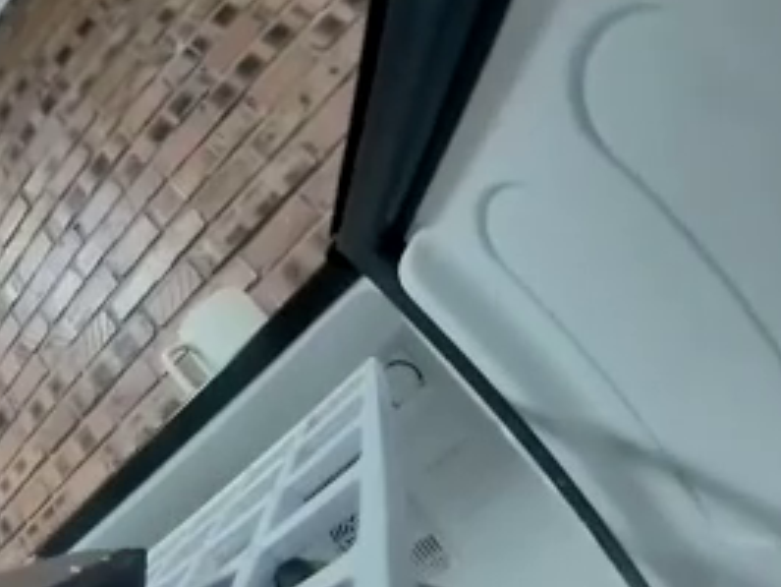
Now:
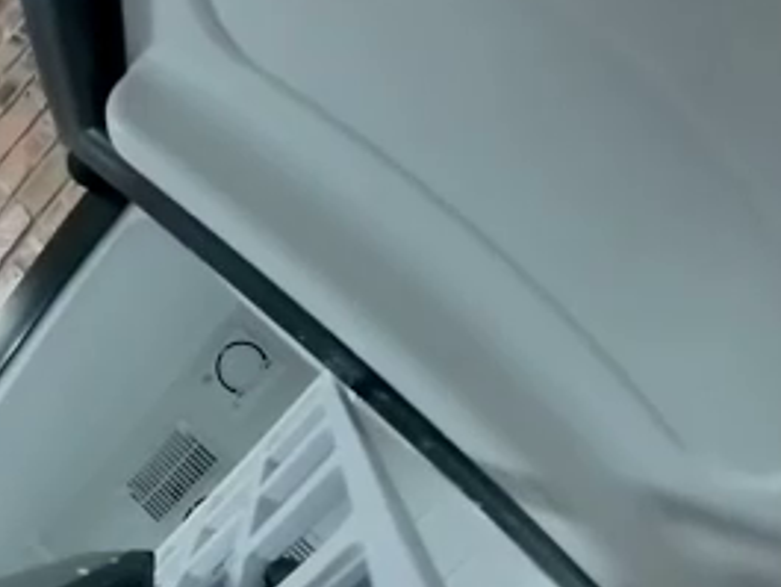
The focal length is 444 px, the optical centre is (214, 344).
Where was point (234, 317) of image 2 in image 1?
[399, 339]
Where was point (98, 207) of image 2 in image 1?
[338, 275]
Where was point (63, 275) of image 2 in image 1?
[301, 324]
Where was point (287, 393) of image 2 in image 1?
[435, 411]
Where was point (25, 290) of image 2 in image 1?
[270, 330]
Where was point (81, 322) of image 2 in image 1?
[306, 356]
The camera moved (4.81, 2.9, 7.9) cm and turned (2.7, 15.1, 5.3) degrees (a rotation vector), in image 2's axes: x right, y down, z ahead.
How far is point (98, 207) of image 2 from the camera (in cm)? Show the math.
Same point in image 1: (338, 275)
Lens distortion: small
Without the rotation = (338, 275) rotated by (-2.7, -15.1, -5.3) degrees = (212, 293)
Disparity in x = 212 - 98 = 114 px
Pixels from centre = 212 - 214 = -2 px
Depth = (focal length * move right - pixels from centre * move ahead) / disparity = (444 * 4.81 - (-2) * 7.9) / 114 = (2135.64 - (-15.8)) / 114 = 2151.44 / 114 = 18.9 cm
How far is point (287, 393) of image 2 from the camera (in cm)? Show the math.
Same point in image 1: (435, 411)
Lens distortion: too large to triangulate
Depth by eye: about 37.0 cm
